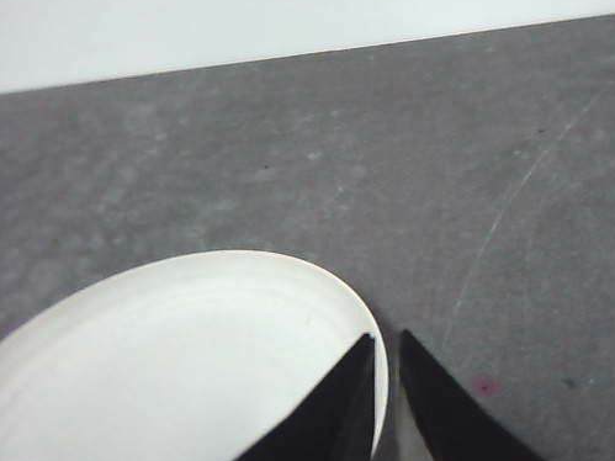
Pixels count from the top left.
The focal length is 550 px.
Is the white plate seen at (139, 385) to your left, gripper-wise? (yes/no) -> Yes
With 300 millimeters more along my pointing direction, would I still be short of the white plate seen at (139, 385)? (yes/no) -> No
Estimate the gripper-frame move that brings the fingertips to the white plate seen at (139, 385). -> Left: 121 millimeters, down: 106 millimeters, forward: 124 millimeters
